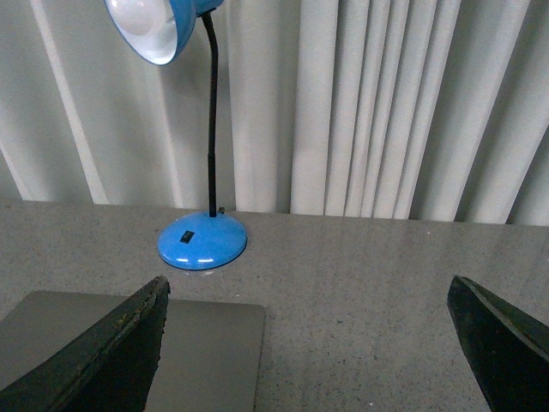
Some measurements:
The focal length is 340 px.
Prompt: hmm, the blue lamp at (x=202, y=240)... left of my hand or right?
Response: left

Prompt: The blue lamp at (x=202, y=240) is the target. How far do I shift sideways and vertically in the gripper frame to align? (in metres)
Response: left by 0.117 m, down by 0.226 m

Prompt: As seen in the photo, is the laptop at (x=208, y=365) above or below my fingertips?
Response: below

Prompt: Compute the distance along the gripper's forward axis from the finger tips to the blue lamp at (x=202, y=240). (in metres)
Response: 0.343 m

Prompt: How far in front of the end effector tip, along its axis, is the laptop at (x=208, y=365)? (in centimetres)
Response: 14.9 cm

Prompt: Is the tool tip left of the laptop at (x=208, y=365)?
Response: nope

